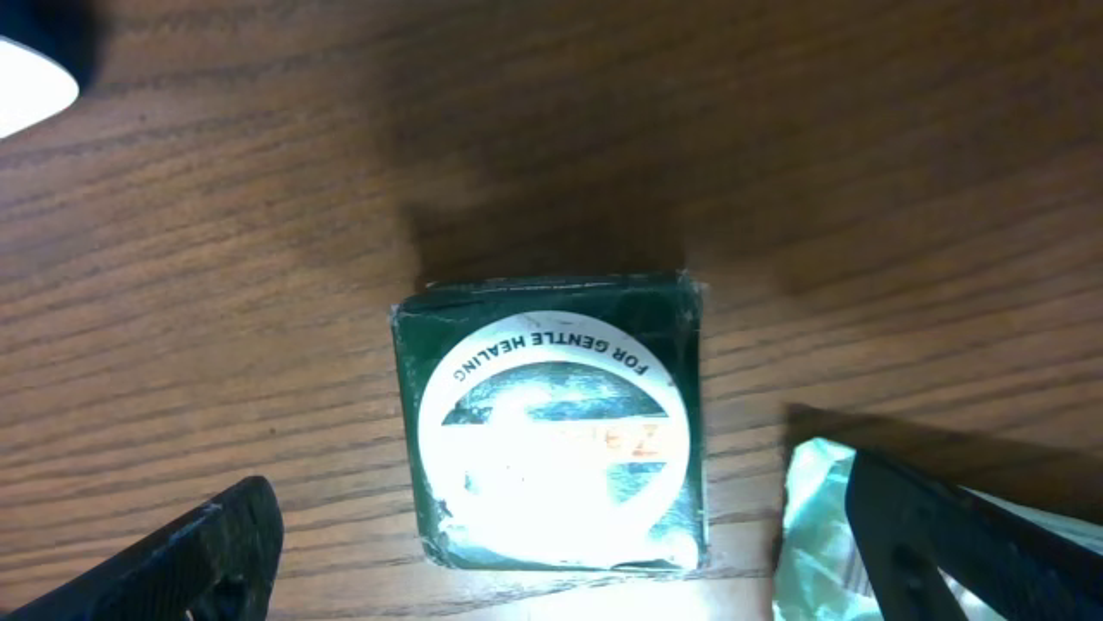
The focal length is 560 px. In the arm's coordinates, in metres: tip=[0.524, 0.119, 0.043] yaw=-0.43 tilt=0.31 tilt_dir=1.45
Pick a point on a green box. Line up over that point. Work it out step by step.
Green box: at (552, 423)
Where the gripper would land: (554, 471)
Gap right in the picture: about -0.001 m
Gap up in the picture: about 0.011 m
Picture right, in the arm's axes = (cos(yaw), sin(yaw)) = (cos(-0.43), sin(-0.43)) = (0.909, -0.417)
Picture up, in the arm's axes = (-sin(yaw), cos(yaw)) = (0.417, 0.909)
Move = gap right * picture right + gap up * picture up = -0.001 * (0.909, -0.417) + 0.011 * (0.417, 0.909) = (0.004, 0.010) m
New position = tip + move = (0.524, 0.119) + (0.004, 0.010) = (0.528, 0.129) m
Distance to move = sqrt(0.004^2 + 0.010^2) = 0.011 m
Lined up to begin with (within 0.02 m)? 0.011 < 0.02, so yes
